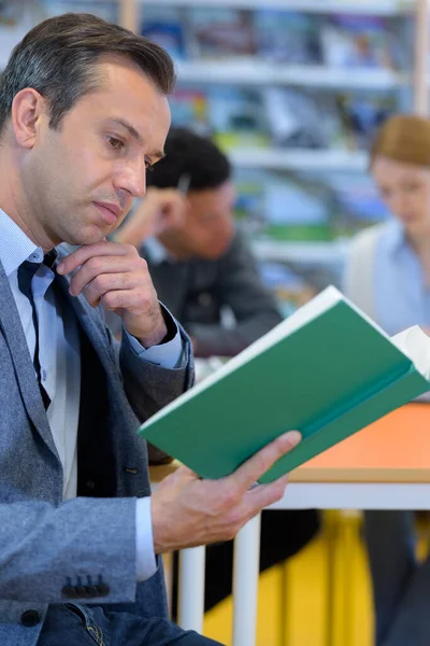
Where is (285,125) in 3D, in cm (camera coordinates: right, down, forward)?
(31, -88, 714)

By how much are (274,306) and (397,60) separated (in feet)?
8.39

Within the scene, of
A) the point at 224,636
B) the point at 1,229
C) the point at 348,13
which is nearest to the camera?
the point at 1,229

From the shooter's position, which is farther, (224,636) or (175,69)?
(224,636)

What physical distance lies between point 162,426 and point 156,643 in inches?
22.5

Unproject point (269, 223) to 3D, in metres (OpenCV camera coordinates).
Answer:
(0.25, -0.45, 7.25)

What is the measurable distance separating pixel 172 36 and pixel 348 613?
3198 millimetres

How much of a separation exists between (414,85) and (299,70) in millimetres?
523

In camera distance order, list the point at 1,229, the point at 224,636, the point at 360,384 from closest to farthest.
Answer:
the point at 360,384
the point at 1,229
the point at 224,636

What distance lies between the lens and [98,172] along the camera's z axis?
2.00 metres

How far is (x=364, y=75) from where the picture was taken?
714 cm

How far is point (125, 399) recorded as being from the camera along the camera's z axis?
2.15 meters

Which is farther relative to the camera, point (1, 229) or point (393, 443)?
point (393, 443)

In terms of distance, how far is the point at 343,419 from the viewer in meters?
1.61

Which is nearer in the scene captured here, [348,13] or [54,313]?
[54,313]

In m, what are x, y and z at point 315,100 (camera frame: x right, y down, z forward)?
(0.46, -1.02, 7.33)

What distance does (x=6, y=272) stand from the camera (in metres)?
1.94

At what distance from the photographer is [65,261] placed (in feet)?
6.82

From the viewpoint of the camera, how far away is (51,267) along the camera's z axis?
2.14 metres

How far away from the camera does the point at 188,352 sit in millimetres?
2217

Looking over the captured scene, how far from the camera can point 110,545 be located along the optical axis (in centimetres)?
161

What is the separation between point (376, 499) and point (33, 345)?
1.85 ft

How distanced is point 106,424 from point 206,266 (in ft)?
10.0
